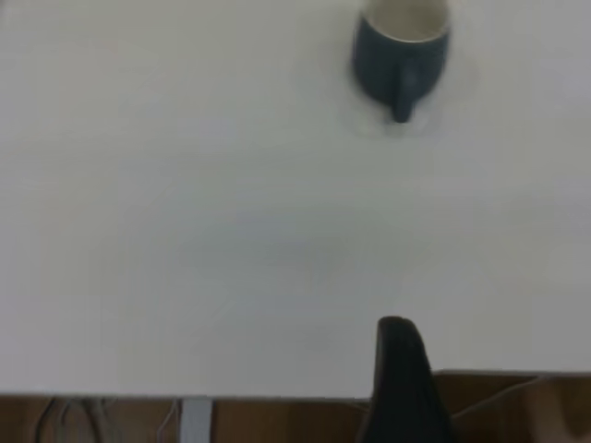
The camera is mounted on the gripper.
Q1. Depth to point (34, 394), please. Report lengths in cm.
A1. 45.9 centimetres

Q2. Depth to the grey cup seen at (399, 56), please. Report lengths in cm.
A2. 50.1 centimetres

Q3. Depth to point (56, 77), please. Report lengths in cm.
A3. 59.0 centimetres

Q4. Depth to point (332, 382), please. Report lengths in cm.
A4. 46.3 centimetres

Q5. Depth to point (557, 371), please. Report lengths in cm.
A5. 46.9 centimetres

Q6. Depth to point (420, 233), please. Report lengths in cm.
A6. 51.8 centimetres

